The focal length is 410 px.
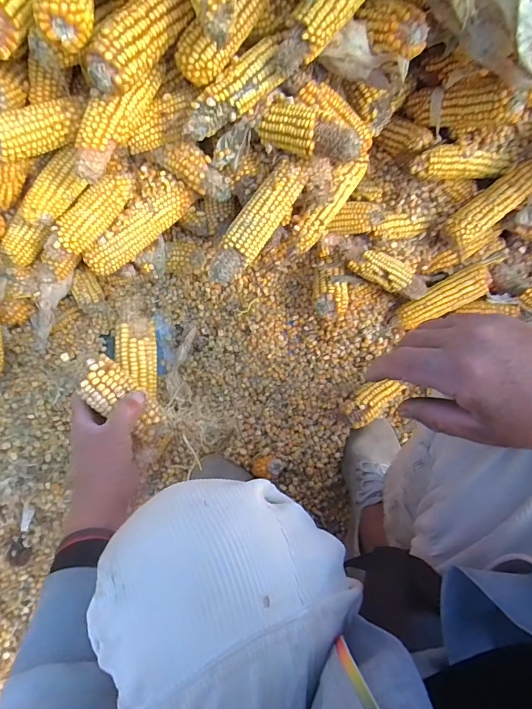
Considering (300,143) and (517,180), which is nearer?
(300,143)

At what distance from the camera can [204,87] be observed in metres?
0.47

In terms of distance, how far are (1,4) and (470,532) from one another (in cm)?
62.5

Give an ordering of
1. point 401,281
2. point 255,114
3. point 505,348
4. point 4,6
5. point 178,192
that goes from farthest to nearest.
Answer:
point 401,281 → point 178,192 → point 255,114 → point 4,6 → point 505,348

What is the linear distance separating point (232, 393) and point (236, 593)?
47.1 cm

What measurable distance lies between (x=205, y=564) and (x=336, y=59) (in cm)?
56.3

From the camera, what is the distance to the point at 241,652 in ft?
0.64

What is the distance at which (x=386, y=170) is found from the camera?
65.7 centimetres

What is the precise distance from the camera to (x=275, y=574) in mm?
220

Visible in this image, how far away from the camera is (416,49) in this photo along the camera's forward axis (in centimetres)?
47.7

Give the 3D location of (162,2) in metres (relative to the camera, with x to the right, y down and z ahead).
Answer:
(-0.107, -0.362, 0.417)

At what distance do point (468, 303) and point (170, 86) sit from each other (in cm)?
55.6

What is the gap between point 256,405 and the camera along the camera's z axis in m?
0.67

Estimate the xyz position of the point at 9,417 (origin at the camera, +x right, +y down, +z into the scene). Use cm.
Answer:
(-39.3, 9.7, 62.2)

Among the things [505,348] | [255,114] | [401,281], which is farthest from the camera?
[401,281]

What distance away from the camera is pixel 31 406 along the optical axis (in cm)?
62.9

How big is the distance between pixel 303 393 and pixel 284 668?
460 mm

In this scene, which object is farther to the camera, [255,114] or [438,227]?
[438,227]

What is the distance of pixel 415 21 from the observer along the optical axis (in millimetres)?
465

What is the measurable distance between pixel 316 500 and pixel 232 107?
550mm

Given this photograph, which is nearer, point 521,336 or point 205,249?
point 521,336

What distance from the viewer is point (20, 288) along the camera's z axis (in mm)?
609

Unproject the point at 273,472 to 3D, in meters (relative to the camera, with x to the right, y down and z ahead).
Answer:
(0.011, 0.174, 0.597)
